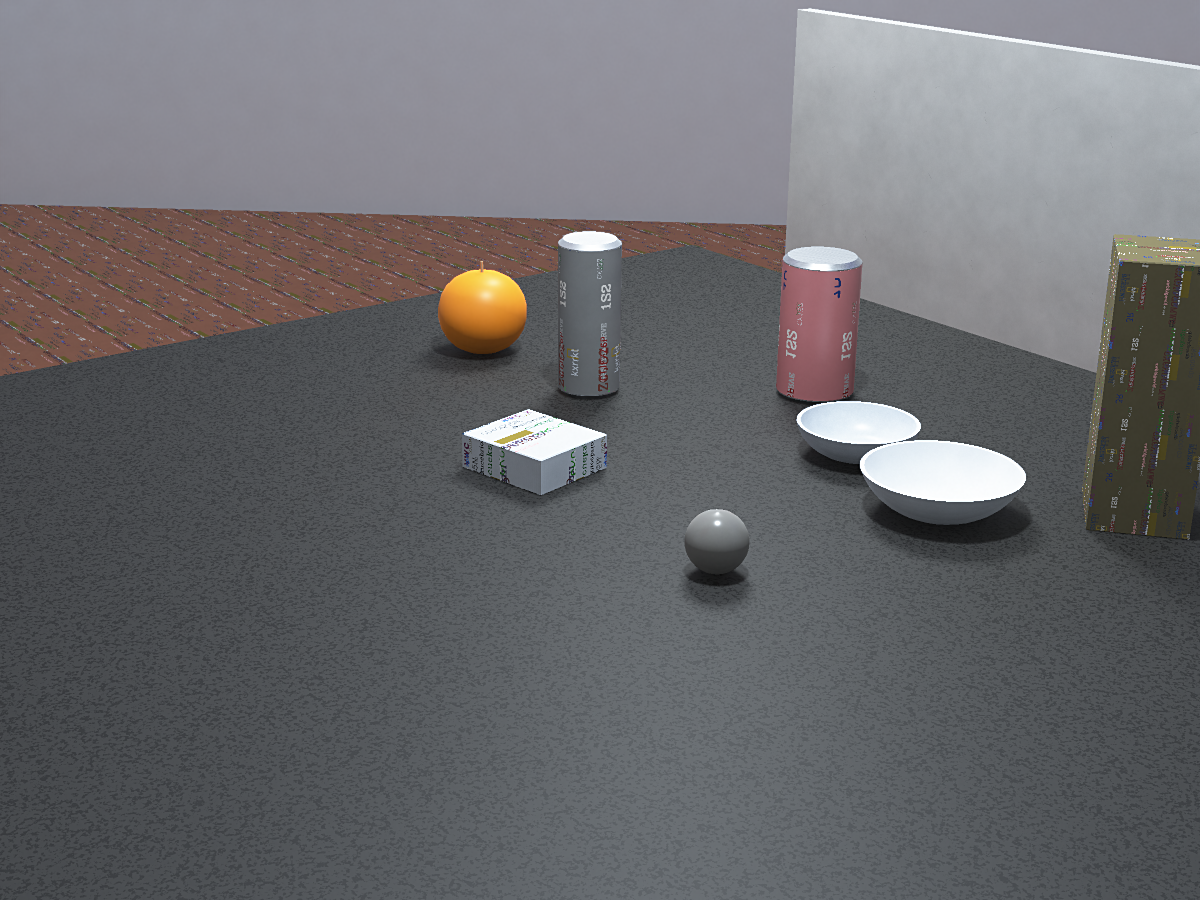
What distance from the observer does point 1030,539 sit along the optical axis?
46.36 inches

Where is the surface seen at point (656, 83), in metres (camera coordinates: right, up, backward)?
(0.162, 1.051, -4.862)

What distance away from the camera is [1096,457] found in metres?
1.173

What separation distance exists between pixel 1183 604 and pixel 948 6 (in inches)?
154.64

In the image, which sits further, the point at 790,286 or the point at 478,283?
the point at 478,283

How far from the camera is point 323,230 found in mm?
4865

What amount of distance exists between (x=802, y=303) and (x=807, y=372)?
0.195ft

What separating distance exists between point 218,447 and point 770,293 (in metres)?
0.653

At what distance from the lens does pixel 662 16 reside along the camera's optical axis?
15.725 feet

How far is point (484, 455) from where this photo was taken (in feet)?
4.165

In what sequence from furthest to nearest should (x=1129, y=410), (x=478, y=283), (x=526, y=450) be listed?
(x=478, y=283), (x=526, y=450), (x=1129, y=410)

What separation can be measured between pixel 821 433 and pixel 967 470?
135mm

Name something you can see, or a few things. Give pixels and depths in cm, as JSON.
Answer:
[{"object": "ball", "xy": [716, 541], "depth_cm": 109.5}, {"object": "box", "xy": [1147, 392], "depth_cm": 114.9}]

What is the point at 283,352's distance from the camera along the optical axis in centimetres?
154.7

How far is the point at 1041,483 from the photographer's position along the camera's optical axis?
1.273m

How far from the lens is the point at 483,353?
1538 millimetres

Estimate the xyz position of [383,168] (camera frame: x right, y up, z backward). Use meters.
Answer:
(-0.639, 0.831, -5.006)

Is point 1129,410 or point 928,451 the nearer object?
point 1129,410
